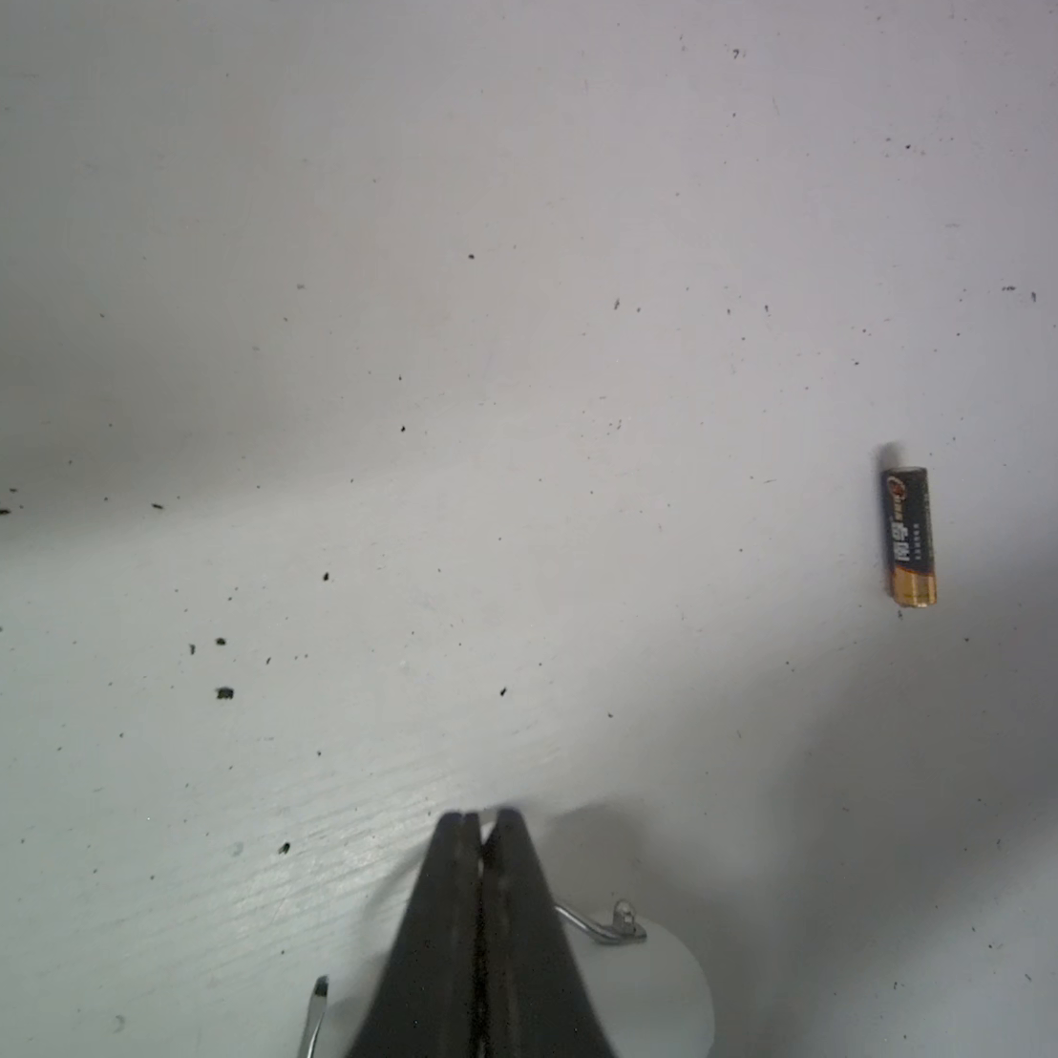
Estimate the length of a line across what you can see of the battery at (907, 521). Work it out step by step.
True size ≈ 5.0 cm
Opposite edges: (903, 468), (915, 606)
Size in pixels = √((915 - 903)² + (606 - 468)²) = 139 px
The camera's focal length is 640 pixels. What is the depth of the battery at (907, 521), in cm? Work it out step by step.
Depth = focal length · true size / size in pixels = 640 · 5.0 / 139 = 23.0 cm
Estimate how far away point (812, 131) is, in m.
0.235
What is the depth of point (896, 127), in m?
0.250
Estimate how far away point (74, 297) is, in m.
0.155
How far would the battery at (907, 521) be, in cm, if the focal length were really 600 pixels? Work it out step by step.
Depth = focal length · true size / size in pixels = 600 · 5.0 / 139 = 21.6 cm
